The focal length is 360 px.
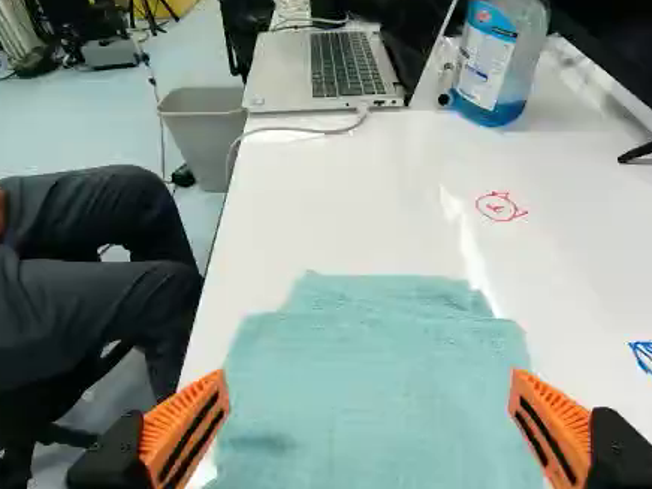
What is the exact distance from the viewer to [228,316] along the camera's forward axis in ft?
0.920

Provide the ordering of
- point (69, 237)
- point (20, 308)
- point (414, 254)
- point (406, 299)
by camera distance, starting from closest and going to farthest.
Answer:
point (406, 299) < point (414, 254) < point (20, 308) < point (69, 237)

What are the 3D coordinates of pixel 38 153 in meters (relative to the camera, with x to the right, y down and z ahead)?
(-1.546, -0.475, 2.175)

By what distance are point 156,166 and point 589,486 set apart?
216.4 cm

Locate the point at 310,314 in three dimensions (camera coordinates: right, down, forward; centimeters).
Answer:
(-1.1, 5.2, 26.2)

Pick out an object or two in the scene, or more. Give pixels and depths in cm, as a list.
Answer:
- white table [573,295]: 26.6 cm
- small red drawing [501,207]: 35.6 cm
- grey bin [201,136]: 155.5 cm
- open laptop [346,65]: 61.7 cm

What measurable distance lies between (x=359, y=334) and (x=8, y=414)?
549 millimetres

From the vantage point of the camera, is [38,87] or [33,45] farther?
[33,45]

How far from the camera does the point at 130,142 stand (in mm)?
2200

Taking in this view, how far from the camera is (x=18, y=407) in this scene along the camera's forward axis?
0.506 metres

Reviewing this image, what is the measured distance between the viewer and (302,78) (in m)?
0.587

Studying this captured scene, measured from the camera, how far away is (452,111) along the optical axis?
51.3 centimetres

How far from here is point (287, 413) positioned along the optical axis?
20.5 centimetres

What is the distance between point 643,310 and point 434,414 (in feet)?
0.653

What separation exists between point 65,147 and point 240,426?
8.204 feet

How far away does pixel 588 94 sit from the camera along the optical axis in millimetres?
536

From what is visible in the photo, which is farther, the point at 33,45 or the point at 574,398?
the point at 33,45

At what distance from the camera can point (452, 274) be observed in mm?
293
